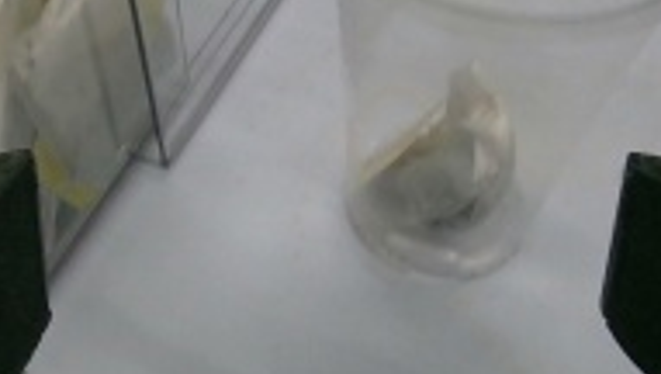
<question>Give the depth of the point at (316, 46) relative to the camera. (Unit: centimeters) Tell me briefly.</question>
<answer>Looking through the camera, the point at (316, 46) is about 24.9 cm away.</answer>
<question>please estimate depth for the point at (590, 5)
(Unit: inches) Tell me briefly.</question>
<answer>The distance from the camera to the point at (590, 5) is 6.5 in.</answer>
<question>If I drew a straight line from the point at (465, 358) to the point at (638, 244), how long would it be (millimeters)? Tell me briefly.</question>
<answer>The distance separating the point at (465, 358) and the point at (638, 244) is roughly 97 mm.</answer>
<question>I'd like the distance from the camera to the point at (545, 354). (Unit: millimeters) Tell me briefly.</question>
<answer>The point at (545, 354) sits 189 mm from the camera.</answer>
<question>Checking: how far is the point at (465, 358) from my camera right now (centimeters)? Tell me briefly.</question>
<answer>The point at (465, 358) lies at roughly 18.7 cm from the camera.</answer>
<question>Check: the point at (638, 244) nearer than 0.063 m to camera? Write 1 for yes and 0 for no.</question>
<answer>0</answer>
